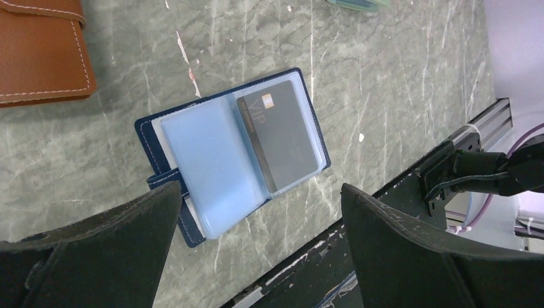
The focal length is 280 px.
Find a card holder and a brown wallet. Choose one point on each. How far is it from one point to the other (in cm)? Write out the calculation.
Card holder: pixel (212, 161), depth ≈ 20.4 cm
Brown wallet: pixel (39, 52), depth ≈ 14.2 cm
Difference in the image plane ≈ 9.6 cm
Depth difference = 20.4 - 14.2 = 6.2 cm
Distance = √(difference in the image plane² + depth difference²) = √(9.6² + 6.2²) = 11.4 cm
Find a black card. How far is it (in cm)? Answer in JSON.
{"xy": [279, 142], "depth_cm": 23.9}
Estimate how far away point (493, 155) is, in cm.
39.5
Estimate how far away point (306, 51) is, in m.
0.277
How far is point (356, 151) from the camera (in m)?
0.322
